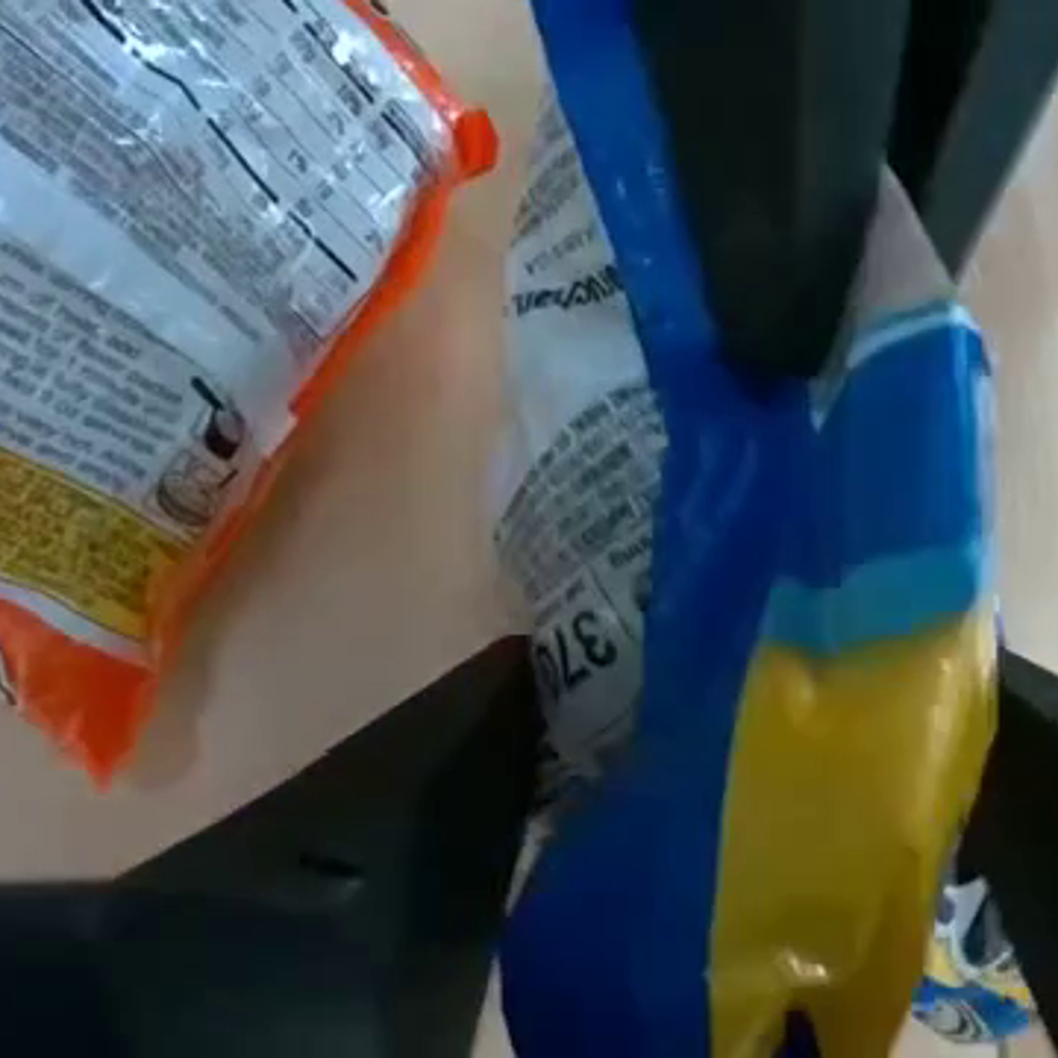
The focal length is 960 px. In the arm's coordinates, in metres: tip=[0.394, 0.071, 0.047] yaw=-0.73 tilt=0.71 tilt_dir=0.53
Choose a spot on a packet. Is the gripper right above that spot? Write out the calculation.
Packet: at (92, 204)
Going straight down, the gripper lands at: (766, 693)
Gap right in the image ~ -0.081 m
Gap up in the image ~ 0.056 m
Image right, in the arm's axes = (cos(yaw), sin(yaw)) = (cos(-0.73), sin(-0.73)) = (0.745, -0.667)
Image up, in the arm's axes = (-sin(yaw), cos(yaw)) = (0.667, 0.745)
Move = gap right * image right + gap up * image up = -0.081 * (0.745, -0.667) + 0.056 * (0.667, 0.745) = (-0.023, 0.096) m
Goal = tip + move = (0.394, 0.071) + (-0.023, 0.096) = (0.371, 0.167) m
Length of the move = sqrt((-0.023)**2 + 0.096**2) = 0.099 m
Lined up (within 0.02 m)? 0.099 >= 0.02, so no
